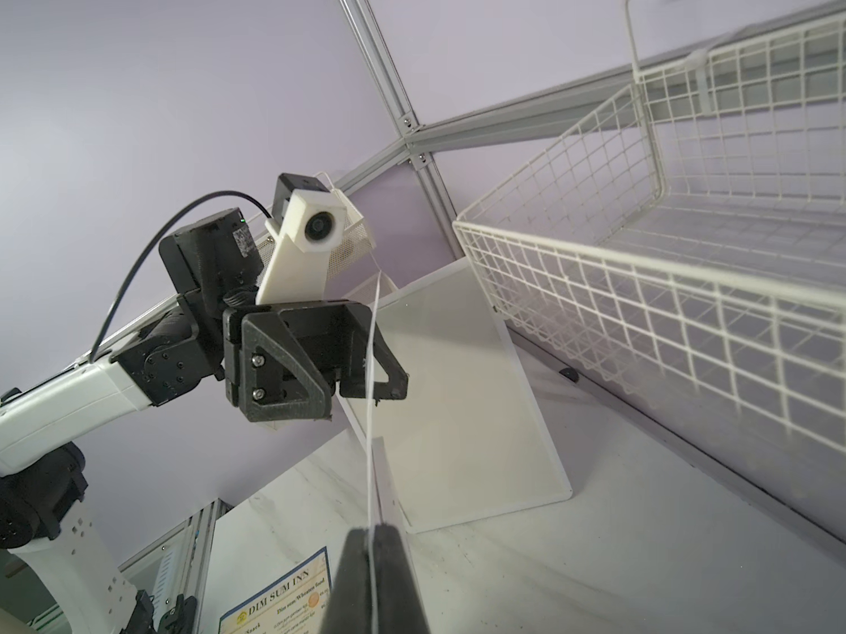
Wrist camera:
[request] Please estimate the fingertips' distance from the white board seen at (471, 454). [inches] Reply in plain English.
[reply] I'd put it at 16.6 inches.
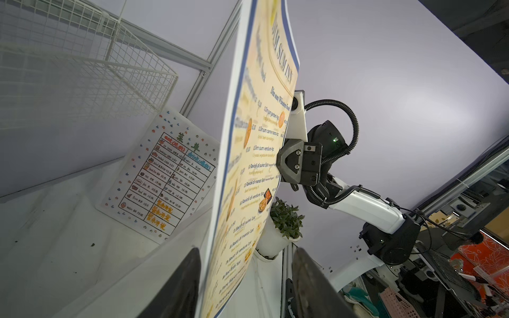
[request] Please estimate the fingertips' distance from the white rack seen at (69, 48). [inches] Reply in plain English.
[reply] I'd put it at 16.6 inches.
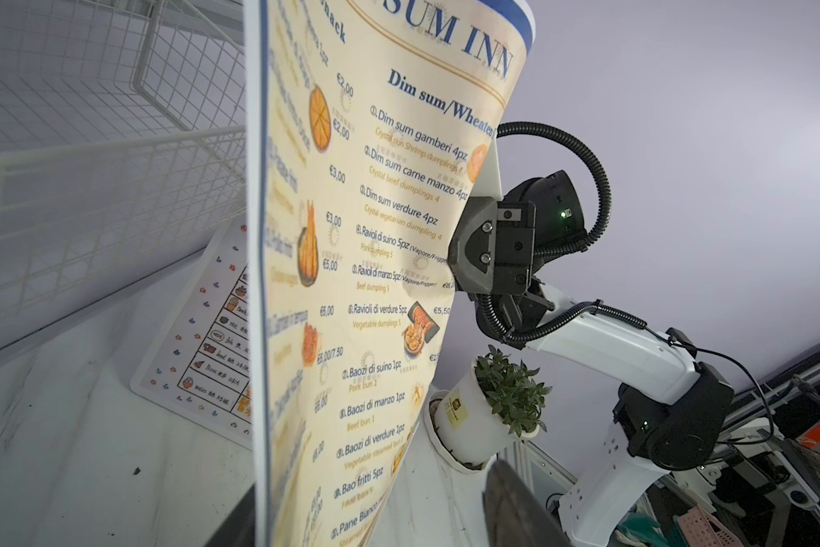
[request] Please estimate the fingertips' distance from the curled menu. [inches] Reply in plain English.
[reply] I'd put it at 5.7 inches.
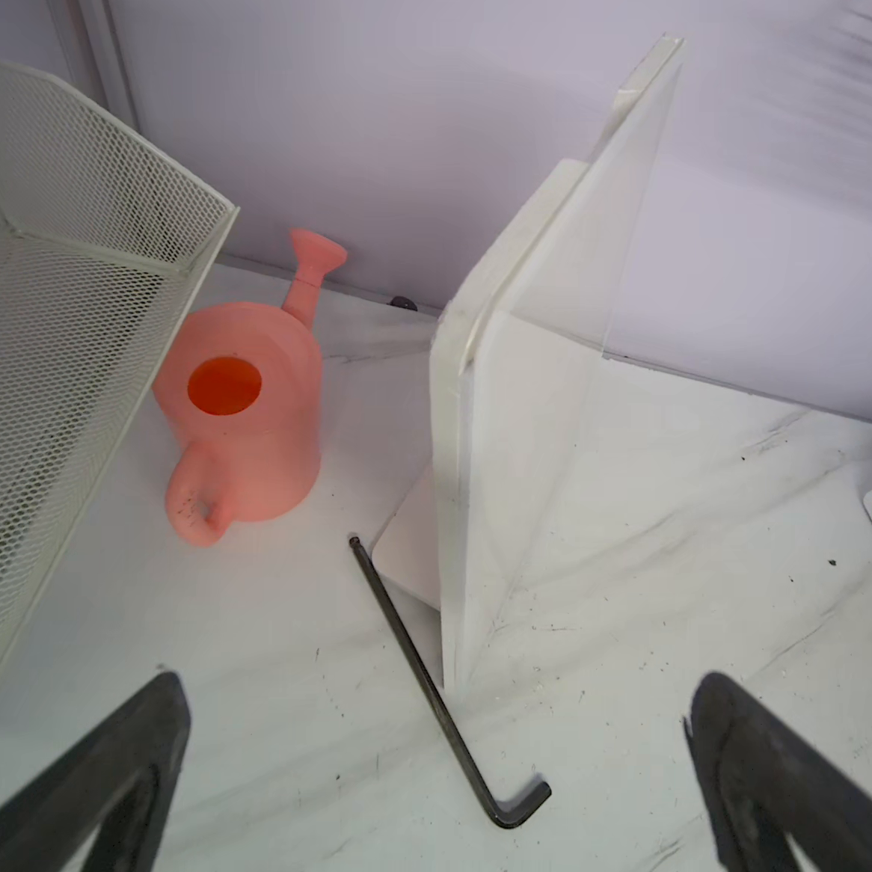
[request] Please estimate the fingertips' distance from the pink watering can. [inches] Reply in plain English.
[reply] I'd put it at 10.0 inches.
